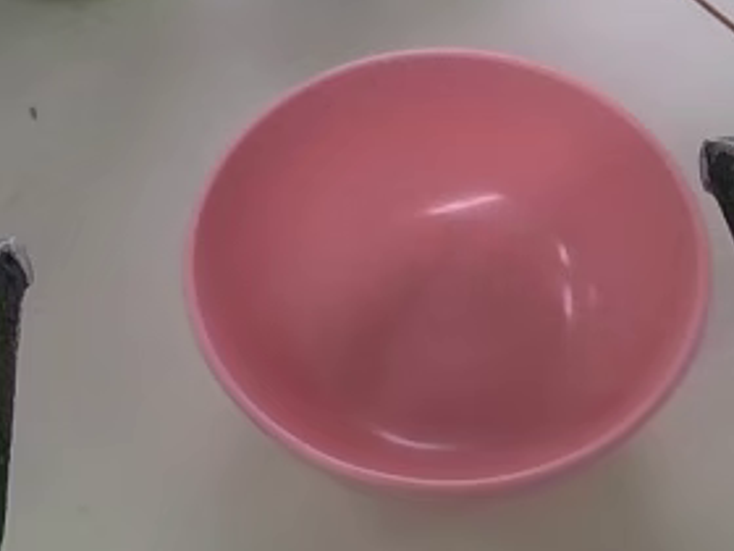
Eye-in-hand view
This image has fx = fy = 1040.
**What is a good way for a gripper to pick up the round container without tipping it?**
Grip its rim gently, keeping it level

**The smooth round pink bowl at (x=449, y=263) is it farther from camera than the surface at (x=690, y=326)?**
Yes.

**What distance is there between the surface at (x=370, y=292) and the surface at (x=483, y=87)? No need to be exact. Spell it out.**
Seven centimetres.

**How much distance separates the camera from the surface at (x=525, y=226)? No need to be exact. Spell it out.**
Thirty centimetres.

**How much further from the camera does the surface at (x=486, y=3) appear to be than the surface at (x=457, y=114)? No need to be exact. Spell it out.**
Eight centimetres.

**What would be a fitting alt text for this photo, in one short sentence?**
An empty, shiny pink bowl rests on a pale surface between two dark gripper tips.

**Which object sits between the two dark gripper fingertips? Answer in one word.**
Bowl

